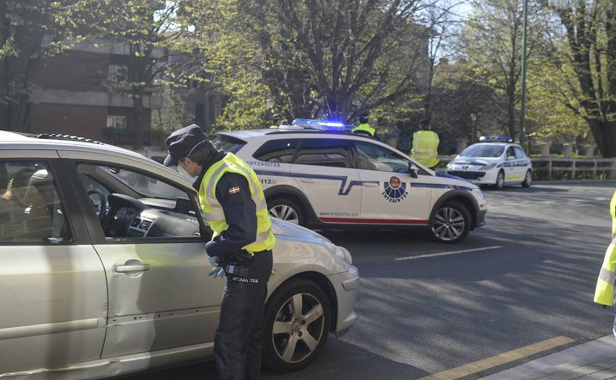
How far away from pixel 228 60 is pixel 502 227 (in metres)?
14.6

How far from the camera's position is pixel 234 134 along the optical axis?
398 inches

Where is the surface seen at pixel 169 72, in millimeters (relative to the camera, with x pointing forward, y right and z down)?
(32691, -6389, -5444)

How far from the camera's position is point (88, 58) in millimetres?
39548

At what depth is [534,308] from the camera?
7.07 m

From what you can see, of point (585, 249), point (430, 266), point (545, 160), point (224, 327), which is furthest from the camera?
point (545, 160)

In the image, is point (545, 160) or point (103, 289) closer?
point (103, 289)

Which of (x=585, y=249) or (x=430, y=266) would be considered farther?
(x=585, y=249)

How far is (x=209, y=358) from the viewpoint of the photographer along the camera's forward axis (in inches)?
180

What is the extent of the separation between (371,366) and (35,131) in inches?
1441

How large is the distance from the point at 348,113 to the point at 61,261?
2125 cm

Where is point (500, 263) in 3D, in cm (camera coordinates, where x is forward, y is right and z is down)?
(942, 261, 100)

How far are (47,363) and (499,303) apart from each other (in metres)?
4.80

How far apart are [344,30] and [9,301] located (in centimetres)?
1982

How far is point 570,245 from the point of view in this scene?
11269mm

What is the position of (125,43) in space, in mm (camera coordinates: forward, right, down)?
(39347, -10126, -8115)

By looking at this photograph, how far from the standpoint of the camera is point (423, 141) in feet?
46.7

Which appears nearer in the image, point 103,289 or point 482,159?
point 103,289

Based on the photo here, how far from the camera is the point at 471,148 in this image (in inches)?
977

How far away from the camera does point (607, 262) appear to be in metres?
3.18

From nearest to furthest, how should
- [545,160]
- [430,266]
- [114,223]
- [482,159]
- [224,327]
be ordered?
[224,327] < [114,223] < [430,266] < [482,159] < [545,160]

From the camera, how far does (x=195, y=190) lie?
4.40 metres

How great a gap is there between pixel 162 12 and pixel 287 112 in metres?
8.54
